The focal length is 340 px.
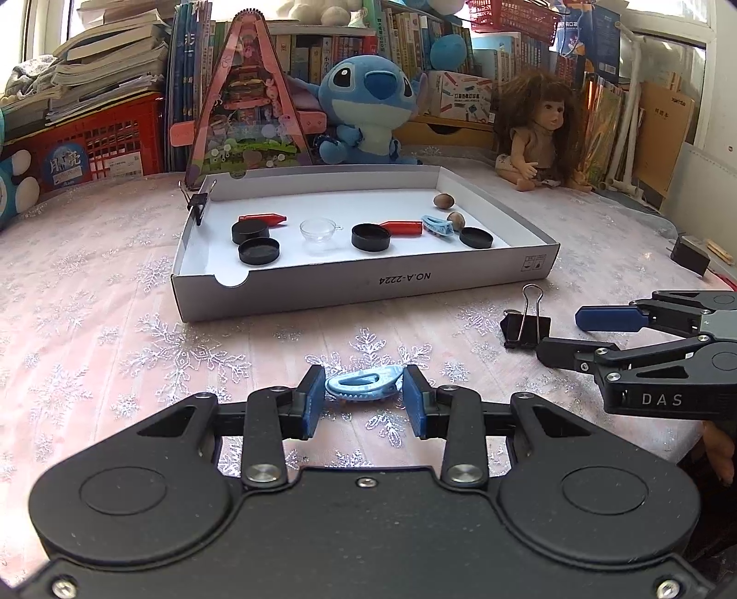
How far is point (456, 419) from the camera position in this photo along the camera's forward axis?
0.08 metres

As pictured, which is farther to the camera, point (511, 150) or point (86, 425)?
point (511, 150)

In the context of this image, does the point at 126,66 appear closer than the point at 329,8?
Yes

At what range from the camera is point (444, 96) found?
559 mm

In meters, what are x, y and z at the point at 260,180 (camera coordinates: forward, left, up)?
(0.372, 0.123, 0.127)

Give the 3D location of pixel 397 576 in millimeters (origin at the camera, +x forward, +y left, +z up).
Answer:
(36, -4, -41)

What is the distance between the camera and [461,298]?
243mm

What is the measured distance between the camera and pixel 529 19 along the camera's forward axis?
0.52 meters

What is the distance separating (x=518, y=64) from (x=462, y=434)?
0.77 meters

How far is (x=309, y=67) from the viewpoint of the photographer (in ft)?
1.66

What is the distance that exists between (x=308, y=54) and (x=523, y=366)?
585mm

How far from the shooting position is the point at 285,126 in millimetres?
417

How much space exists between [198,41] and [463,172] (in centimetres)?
48.4

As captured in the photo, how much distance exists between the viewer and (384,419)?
15.4 centimetres

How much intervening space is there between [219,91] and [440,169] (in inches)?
12.17

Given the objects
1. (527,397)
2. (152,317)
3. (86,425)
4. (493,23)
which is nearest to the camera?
(527,397)

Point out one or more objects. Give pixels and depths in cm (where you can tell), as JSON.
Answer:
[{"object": "Stitch plush", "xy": [368, 106], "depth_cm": 42.7}, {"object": "doll", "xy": [539, 134], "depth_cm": 53.4}, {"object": "light blue hair clip", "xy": [362, 381], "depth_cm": 15.6}, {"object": "white cardboard tray", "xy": [368, 286], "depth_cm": 22.0}, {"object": "small black box", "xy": [688, 256]}, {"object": "pink triangular toy house", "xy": [243, 106], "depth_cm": 39.0}]

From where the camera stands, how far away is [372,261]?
209mm
